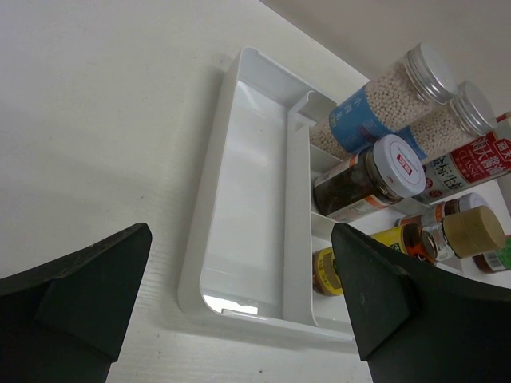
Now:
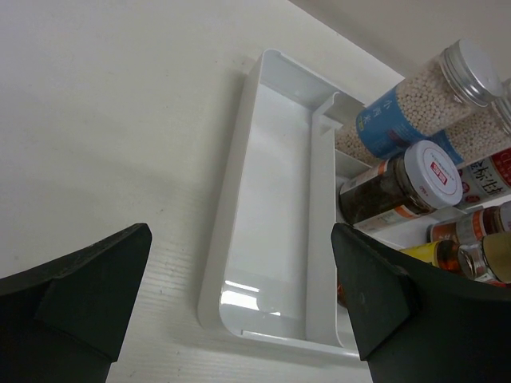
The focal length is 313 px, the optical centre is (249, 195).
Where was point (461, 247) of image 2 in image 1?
[423, 229]
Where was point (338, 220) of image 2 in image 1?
[313, 212]
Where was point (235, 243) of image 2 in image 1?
[215, 231]
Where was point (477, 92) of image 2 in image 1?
[437, 90]
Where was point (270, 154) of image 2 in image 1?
[247, 147]
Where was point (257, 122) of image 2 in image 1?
[235, 117]
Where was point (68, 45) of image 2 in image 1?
[46, 32]
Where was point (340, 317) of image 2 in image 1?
[316, 303]
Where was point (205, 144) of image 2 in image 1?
[185, 136]
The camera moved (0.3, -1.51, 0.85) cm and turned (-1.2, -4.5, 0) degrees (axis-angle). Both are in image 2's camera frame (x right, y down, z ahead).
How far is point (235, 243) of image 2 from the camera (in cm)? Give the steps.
Match in image 1: (215, 231)
Lens distortion: small
Without the rotation = (215, 231) rotated by (1.2, 4.5, 0) degrees = (240, 224)
Parallax in y = 224 - 243 = -19 px
Pixels from centre = 224 - 195 = 29 px
Depth = (focal length · move down - pixels from centre · move ahead) / parallax = (313 · (-1.51) - 29 · 0.85) / (-19) = (-472.63 - 24.65) / (-19) = -497.28 / (-19) = 26.2 cm
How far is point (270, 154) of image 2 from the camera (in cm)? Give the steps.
Match in image 1: (247, 147)
Lens distortion: small
Without the rotation = (247, 147) rotated by (1.2, 4.5, 0) degrees = (272, 140)
Parallax in y = 140 - 154 = -14 px
Pixels from centre = 140 - 195 = -55 px
Depth = (focal length · move down - pixels from centre · move ahead) / parallax = (313 · (-1.51) - (-55) · 0.85) / (-14) = (-472.63 - (-46.75)) / (-14) = -425.88 / (-14) = 30.4 cm
